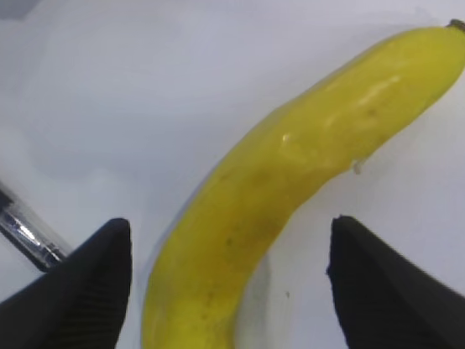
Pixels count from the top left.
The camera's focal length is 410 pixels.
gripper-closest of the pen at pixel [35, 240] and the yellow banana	The yellow banana
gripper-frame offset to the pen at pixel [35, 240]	8.3 cm left, then 3.3 cm down, then 5.0 cm forward
